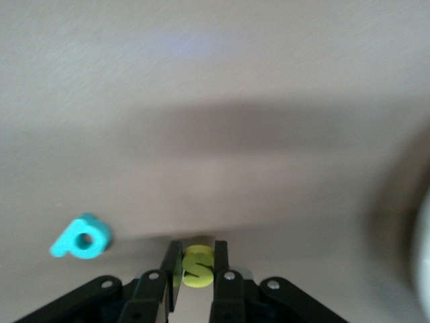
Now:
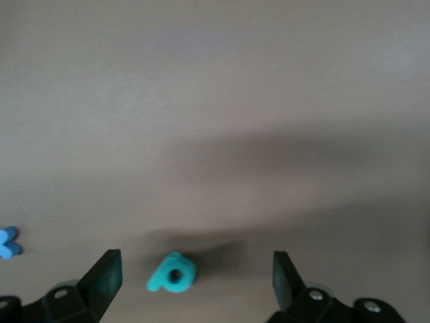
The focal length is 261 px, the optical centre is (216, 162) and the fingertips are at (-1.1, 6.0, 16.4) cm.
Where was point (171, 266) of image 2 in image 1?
[81, 230]
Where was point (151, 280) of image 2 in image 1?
[56, 244]
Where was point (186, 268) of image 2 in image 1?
[98, 233]
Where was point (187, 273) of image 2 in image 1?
[99, 238]
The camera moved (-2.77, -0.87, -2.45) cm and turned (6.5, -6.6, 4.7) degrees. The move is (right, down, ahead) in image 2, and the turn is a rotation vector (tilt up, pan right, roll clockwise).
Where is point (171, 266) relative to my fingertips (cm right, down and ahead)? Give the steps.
Match in image 1: (81, 230)
Lens distortion: small
Without the rotation = (81, 230) rotated by (-6.5, 6.6, -4.7) degrees = (120, 268)
Shift in x = 120 - 171 = -51 px
Pixels from centre = 120 - 216 = -96 px
Depth = (focal length * move right - pixels from centre * move ahead) / shift = (261 * (-2.77) - (-96) * (-2.45)) / (-51) = (-722.97 - 235.2) / (-51) = -958.17 / (-51) = 18.8 cm
Right of the camera = (x - centre x) * depth / focal length = (171 - 216) * 18.8 / 261 = -3.2 cm
Down from the camera = (y - centre y) * depth / focal length = (266 - 162) * 18.8 / 261 = 7.5 cm
From the fingertips = (right, down, depth) - fingertips = (-3.2, 7.5, 18.8) - (-1.1, 6.0, 16.4) = (-2.1, 1.5, 2.4) cm
Between the fingers? no
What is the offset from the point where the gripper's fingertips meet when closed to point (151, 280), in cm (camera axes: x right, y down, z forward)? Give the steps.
Match in image 1: (56, 244)
Lens distortion: small
Without the rotation = (56, 244) rotated by (-6.5, 6.6, -4.7) degrees = (97, 283)
Shift in x = 97 - 151 = -54 px
Pixels from centre = 97 - 216 = -119 px
Depth = (focal length * move right - pixels from centre * move ahead) / shift = (261 * (-2.77) - (-119) * (-2.45)) / (-54) = (-722.97 - 291.55) / (-54) = -1014.52 / (-54) = 18.8 cm
Right of the camera = (x - centre x) * depth / focal length = (151 - 216) * 18.8 / 261 = -4.7 cm
Down from the camera = (y - centre y) * depth / focal length = (280 - 162) * 18.8 / 261 = 8.5 cm
From the fingertips = (right, down, depth) - fingertips = (-4.7, 8.5, 18.8) - (-1.1, 6.0, 16.4) = (-3.6, 2.5, 2.4) cm
Between the fingers? no
